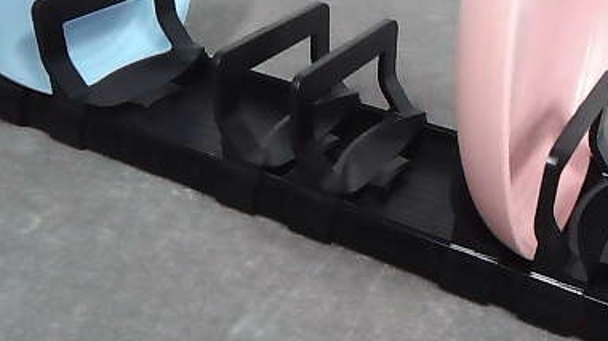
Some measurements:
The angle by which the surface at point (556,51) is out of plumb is 11°.
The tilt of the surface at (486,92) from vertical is 2°.
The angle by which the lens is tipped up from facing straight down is 59°.
